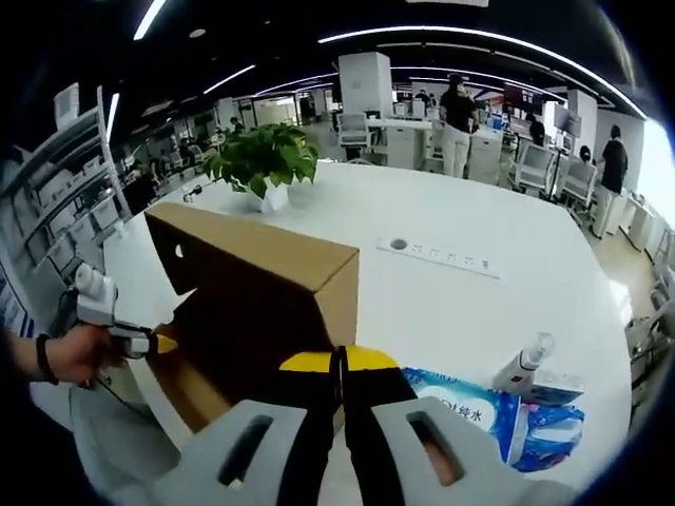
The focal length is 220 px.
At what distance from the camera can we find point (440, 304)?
0.359 metres

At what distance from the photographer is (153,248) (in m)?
0.637

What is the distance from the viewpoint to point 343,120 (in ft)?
9.394

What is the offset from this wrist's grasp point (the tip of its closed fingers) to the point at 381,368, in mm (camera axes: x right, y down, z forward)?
(7, -5, -44)

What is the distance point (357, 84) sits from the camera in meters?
3.880

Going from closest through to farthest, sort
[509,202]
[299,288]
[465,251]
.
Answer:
1. [299,288]
2. [465,251]
3. [509,202]

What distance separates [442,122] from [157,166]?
611.6cm

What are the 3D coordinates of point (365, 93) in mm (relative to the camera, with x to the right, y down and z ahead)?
(586, -3388, 3936)

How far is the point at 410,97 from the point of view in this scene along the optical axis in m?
4.224

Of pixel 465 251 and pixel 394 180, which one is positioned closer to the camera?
pixel 465 251

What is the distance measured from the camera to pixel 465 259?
0.442 m

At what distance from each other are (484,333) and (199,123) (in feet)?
21.435

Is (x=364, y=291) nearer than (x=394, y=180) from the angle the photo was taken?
Yes

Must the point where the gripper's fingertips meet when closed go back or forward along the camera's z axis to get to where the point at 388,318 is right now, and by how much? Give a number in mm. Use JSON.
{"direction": "forward", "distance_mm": 222}

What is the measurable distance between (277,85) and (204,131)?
2265 mm

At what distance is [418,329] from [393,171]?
2.701 feet

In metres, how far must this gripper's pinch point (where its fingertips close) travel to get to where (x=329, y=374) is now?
0.048

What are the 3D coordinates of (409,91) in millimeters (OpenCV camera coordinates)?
(1714, -3809, 4155)

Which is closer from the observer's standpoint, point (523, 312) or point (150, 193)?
point (523, 312)

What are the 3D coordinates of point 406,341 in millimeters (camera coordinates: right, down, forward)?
(105, 141, 311)

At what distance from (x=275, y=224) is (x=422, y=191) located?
20.86 inches

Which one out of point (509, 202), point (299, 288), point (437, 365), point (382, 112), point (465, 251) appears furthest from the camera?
point (382, 112)

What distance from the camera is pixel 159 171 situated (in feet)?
13.265

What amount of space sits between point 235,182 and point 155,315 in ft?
1.510

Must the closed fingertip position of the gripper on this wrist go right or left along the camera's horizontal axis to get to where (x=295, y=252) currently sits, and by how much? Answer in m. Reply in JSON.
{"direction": "left", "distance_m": 0.030}

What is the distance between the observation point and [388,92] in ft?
13.100

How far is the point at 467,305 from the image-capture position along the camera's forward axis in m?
0.346
